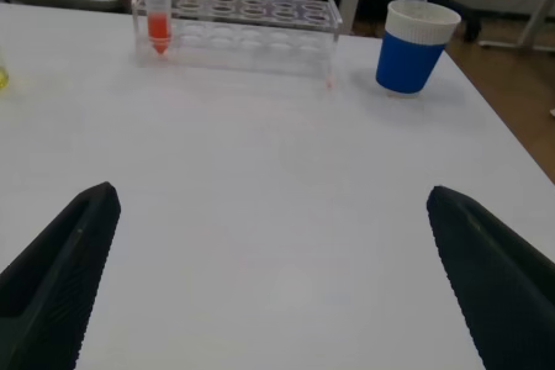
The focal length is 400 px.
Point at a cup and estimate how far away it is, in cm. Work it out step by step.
Location: (421, 21)
Opposite edges: (383, 42), (440, 52)
Size in pixels = sqrt((440 - 383)^2 + (52 - 42)^2) = 58 px
Real size: about 6.3 cm
Distance from the camera = focal length * real size / size in pixels = 400 * 6.3 / 58 = 43.4 cm
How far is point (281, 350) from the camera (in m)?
0.239
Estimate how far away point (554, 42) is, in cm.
289.6
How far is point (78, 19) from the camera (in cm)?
58.9
